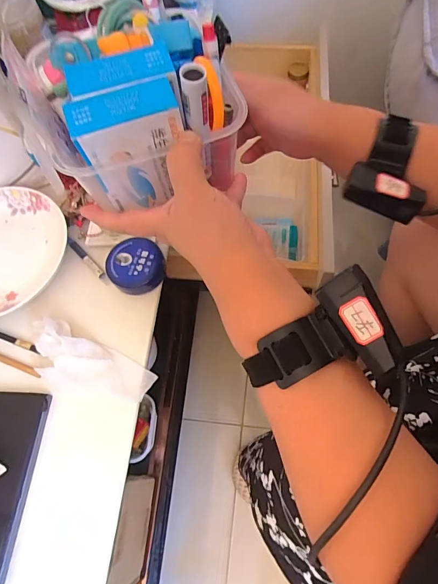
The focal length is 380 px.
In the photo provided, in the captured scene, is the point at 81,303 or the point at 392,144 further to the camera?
the point at 81,303

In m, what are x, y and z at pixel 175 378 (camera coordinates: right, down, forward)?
(-0.075, 0.150, 0.675)

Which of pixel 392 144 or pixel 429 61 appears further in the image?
pixel 429 61

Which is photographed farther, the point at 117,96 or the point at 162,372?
the point at 162,372

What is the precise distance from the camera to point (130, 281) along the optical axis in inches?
17.44

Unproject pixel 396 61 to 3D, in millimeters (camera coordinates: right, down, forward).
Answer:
(278, -361, 552)

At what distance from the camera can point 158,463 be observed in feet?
2.060

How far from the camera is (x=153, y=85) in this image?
0.824 feet

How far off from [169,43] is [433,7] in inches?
16.93

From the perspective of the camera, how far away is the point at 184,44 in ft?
0.909

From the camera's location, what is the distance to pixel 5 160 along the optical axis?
1.581ft

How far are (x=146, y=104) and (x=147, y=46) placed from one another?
0.051 m

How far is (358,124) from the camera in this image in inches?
13.51

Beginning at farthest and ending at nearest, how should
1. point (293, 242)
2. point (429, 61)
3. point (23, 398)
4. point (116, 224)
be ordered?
point (293, 242), point (429, 61), point (23, 398), point (116, 224)

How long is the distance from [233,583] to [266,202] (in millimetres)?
693

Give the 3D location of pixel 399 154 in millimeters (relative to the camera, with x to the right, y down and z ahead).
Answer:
(163, -124, 321)

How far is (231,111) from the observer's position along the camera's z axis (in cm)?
28.9

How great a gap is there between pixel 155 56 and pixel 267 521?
0.374m

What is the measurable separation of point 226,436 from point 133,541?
30.3 centimetres

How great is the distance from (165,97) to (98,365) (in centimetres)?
28.5

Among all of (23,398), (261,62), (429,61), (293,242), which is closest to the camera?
(23,398)

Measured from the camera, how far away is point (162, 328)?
0.660 metres

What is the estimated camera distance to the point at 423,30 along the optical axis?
1.585ft
